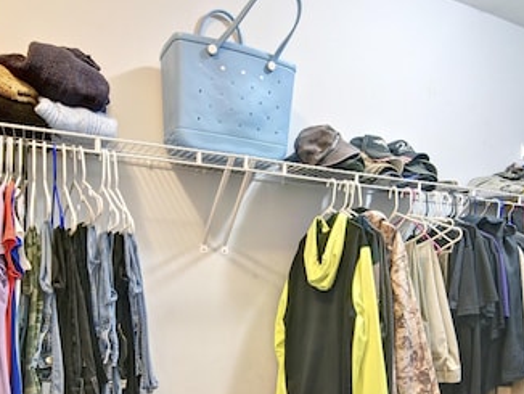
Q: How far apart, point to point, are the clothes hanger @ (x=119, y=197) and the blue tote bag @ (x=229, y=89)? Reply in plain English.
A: The estimated distance from the blue tote bag @ (x=229, y=89) to the clothes hanger @ (x=119, y=197) is 47 cm.
